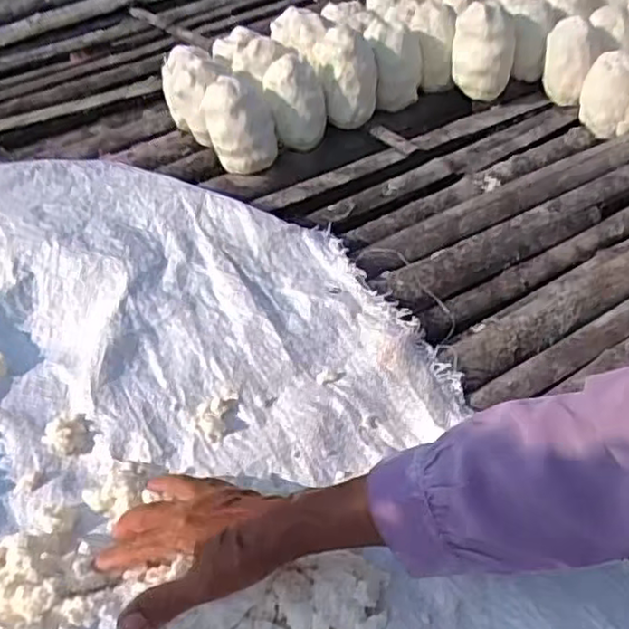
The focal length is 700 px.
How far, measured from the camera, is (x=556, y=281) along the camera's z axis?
727 mm

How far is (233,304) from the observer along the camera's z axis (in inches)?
28.36

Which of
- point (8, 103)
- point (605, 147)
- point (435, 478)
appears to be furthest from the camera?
point (8, 103)

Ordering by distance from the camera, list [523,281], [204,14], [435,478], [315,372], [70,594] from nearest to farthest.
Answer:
1. [435,478]
2. [70,594]
3. [315,372]
4. [523,281]
5. [204,14]

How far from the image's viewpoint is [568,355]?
65.5 cm

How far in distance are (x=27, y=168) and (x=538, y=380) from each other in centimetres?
60.5

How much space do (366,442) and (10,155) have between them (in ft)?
2.279

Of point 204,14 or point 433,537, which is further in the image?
point 204,14

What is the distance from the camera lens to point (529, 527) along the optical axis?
385mm

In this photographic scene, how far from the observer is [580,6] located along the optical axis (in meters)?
0.931

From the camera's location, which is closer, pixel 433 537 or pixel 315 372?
pixel 433 537

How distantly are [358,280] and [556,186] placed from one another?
0.900 feet

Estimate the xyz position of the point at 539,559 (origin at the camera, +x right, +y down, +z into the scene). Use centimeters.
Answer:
(13.4, 14.6, 39.5)

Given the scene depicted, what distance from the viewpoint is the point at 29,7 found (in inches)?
50.39

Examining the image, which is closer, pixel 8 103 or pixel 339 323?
pixel 339 323

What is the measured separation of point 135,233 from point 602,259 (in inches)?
19.79

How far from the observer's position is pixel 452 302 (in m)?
0.728

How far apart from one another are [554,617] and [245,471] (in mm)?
281

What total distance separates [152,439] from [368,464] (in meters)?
0.198

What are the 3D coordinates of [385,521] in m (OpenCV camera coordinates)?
(0.045, 0.131, 0.430)

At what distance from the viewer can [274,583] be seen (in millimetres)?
500

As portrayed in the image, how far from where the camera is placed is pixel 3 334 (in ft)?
2.437

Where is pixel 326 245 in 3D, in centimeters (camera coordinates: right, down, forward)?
(1.5, -7.1, 75.8)
